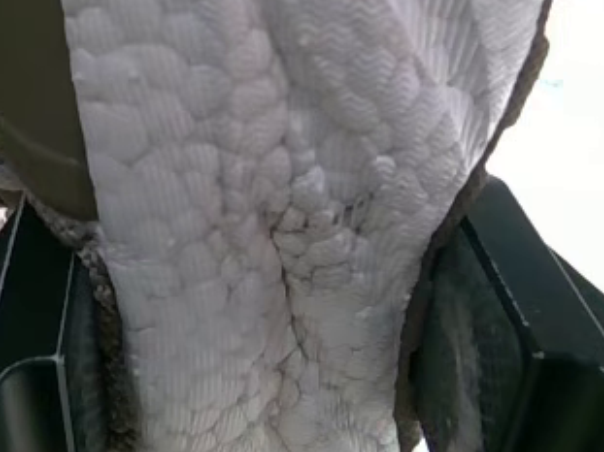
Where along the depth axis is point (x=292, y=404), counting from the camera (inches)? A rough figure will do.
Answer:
3in
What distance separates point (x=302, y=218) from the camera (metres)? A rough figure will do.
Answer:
0.07m
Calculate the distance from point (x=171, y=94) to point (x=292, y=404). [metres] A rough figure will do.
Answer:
0.04m
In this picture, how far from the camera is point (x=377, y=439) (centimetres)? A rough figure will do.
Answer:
9cm
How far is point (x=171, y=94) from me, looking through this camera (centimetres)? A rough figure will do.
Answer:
6cm
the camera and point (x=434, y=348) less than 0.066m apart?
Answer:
no
